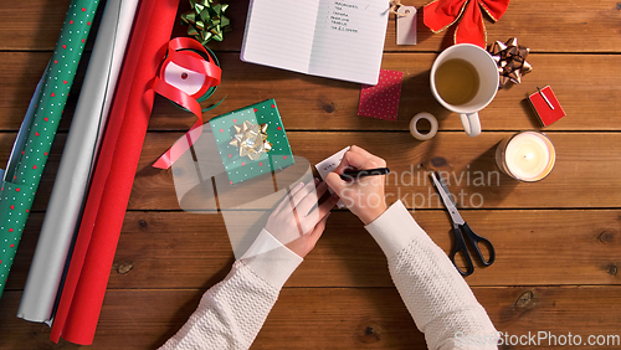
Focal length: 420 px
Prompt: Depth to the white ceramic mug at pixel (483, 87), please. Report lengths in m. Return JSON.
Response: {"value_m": 0.551}

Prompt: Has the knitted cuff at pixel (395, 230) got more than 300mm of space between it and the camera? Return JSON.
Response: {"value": true}

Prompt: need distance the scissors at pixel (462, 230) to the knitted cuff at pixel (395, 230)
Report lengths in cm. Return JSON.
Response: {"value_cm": 11.3}

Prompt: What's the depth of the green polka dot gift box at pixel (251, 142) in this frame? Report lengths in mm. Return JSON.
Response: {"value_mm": 577}

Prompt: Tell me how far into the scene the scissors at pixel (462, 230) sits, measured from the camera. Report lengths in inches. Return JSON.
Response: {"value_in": 23.5}

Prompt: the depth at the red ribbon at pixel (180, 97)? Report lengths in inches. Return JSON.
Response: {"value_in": 21.5}

